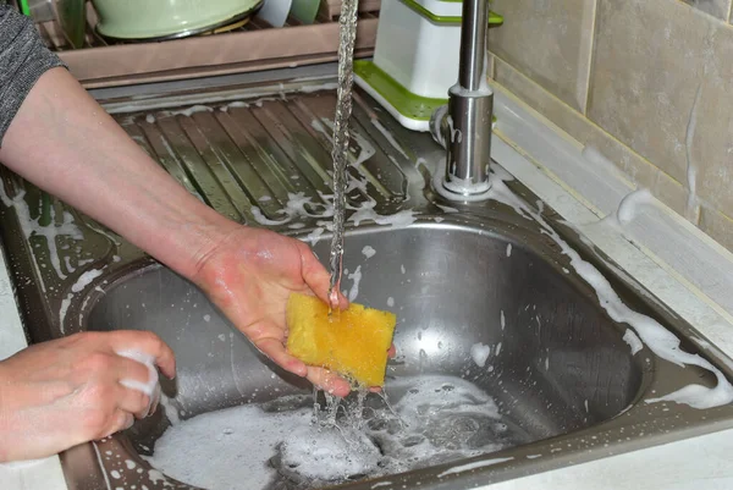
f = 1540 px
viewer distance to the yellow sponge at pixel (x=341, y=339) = 1.23 metres.
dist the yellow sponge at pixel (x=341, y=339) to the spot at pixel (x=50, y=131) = 0.29 metres.
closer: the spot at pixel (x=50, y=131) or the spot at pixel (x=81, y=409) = The spot at pixel (x=81, y=409).
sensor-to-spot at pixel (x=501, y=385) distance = 1.32 metres.
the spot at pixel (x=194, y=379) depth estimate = 1.32 metres.
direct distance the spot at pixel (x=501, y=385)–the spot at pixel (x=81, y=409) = 0.41 metres.
